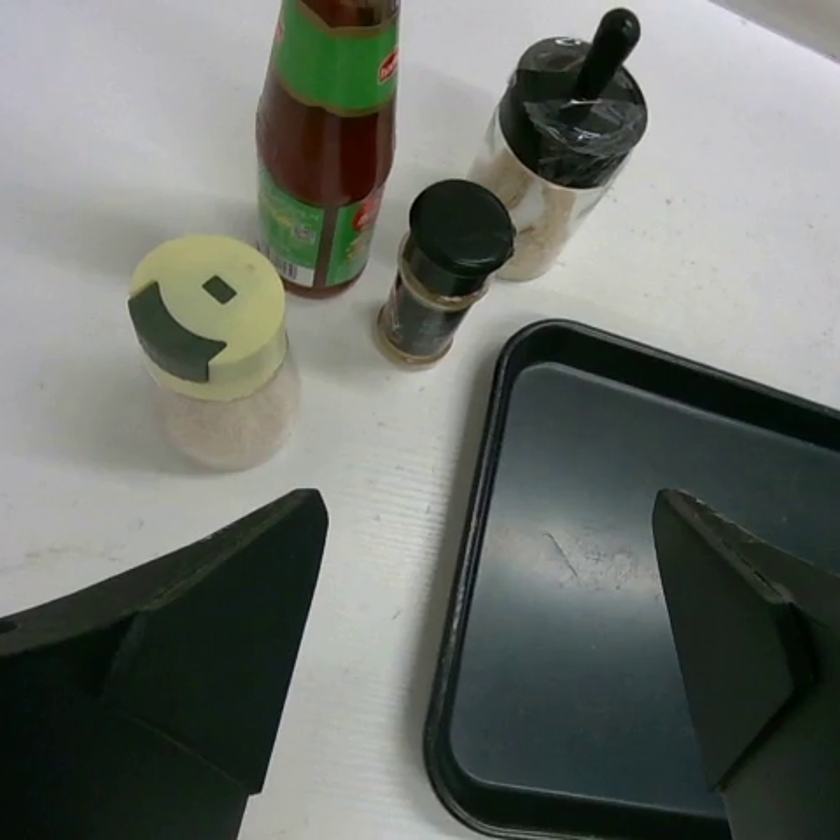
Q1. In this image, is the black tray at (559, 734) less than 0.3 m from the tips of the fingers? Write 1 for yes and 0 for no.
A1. 1

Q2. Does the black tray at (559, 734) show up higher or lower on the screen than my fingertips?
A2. lower

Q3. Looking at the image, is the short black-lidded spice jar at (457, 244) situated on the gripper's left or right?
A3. left

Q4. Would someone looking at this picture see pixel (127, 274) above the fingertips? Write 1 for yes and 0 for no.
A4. 1

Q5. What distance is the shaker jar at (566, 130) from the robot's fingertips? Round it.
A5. 0.19 m

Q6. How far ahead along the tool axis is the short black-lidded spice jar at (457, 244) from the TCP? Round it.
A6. 0.13 m

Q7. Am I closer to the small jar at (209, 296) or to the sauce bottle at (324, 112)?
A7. the small jar

